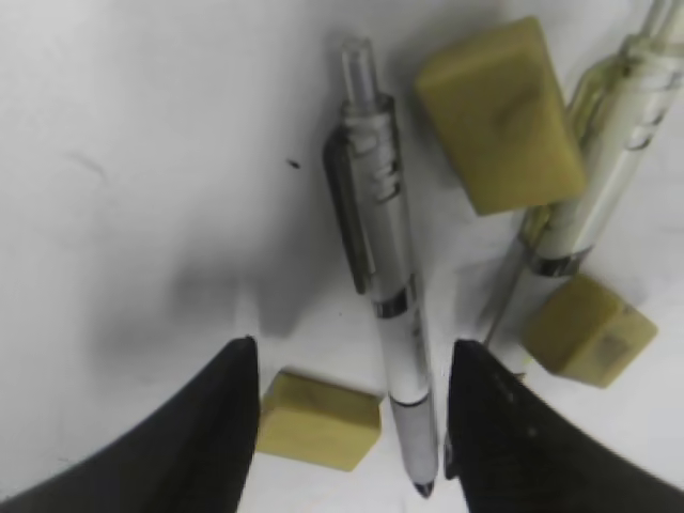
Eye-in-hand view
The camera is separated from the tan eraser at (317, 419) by 15 cm.
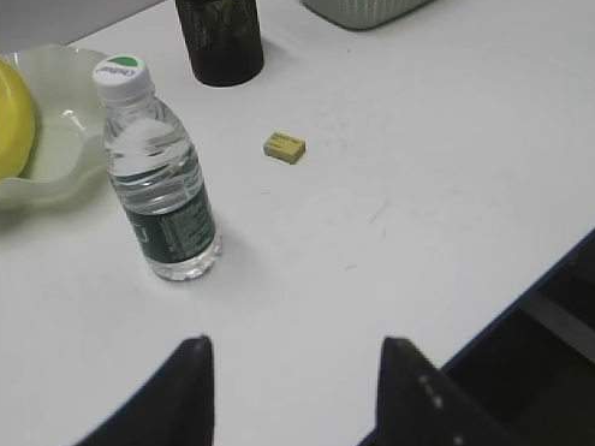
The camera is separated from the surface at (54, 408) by 38 cm.
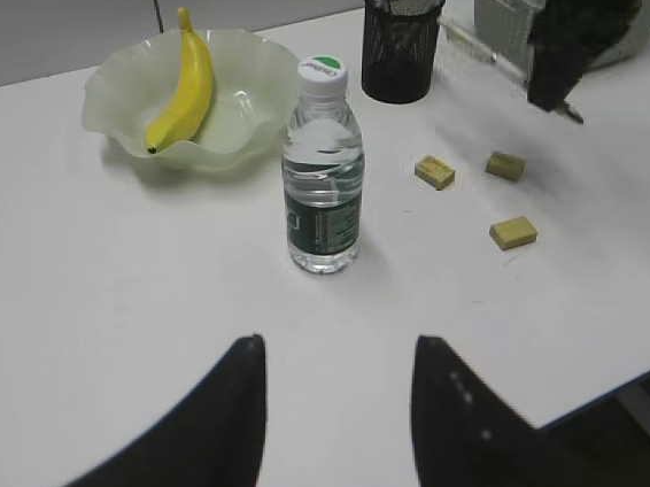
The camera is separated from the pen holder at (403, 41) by 55 cm.
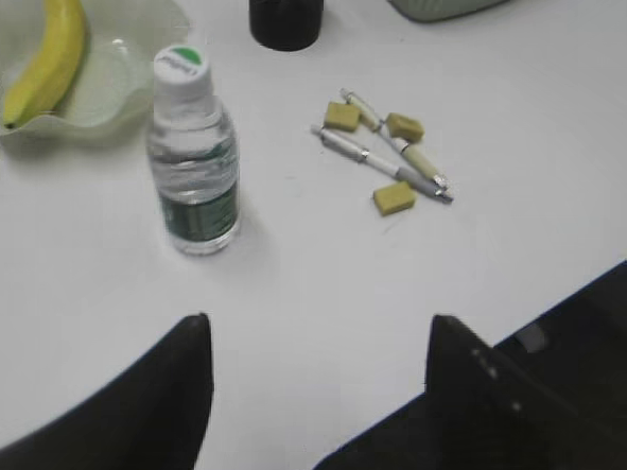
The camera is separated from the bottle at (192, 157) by 31 cm.
